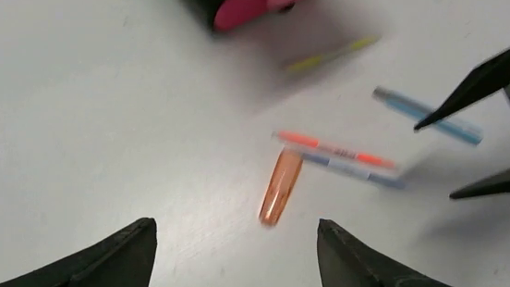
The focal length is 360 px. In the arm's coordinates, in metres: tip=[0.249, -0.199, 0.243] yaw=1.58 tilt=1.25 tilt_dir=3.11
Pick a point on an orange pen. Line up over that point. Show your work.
Orange pen: pixel (305, 141)
Going straight down, the gripper lands at: (215, 283)
Offset right in the picture ≈ 0.098 m
Offset up in the picture ≈ 0.160 m
Picture right, in the arm's axes = (cos(yaw), sin(yaw)) = (cos(1.58), sin(1.58)) = (-0.009, 1.000)
Picture up, in the arm's axes = (-sin(yaw), cos(yaw)) = (-1.000, -0.009)
Move = offset right × picture right + offset up × picture up = 0.098 × (-0.009, 1.000) + 0.160 × (-1.000, -0.009) = (-0.161, 0.097) m
Target = tip + move = (0.249, -0.199) + (-0.161, 0.097) = (0.088, -0.102) m
Length of the move = √((-0.161)² + 0.097²) = 0.188 m
Lined up already (within 0.02 m)? 0.188 ≥ 0.02, so no
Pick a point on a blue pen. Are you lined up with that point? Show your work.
Blue pen: pixel (338, 166)
Going straight down, the gripper lands at: (215, 283)
Offset right in the picture ≈ 0.136 m
Offset up in the picture ≈ 0.132 m
Picture right, in the arm's axes = (cos(yaw), sin(yaw)) = (cos(1.58), sin(1.58)) = (-0.009, 1.000)
Picture up, in the arm's axes = (-sin(yaw), cos(yaw)) = (-1.000, -0.009)
Move = offset right × picture right + offset up × picture up = 0.136 × (-0.009, 1.000) + 0.132 × (-1.000, -0.009) = (-0.133, 0.135) m
Target = tip + move = (0.249, -0.199) + (-0.133, 0.135) = (0.116, -0.064) m
Length of the move = √((-0.133)² + 0.135²) = 0.190 m
Lined up (within 0.02 m)? 0.190 ≥ 0.02, so no
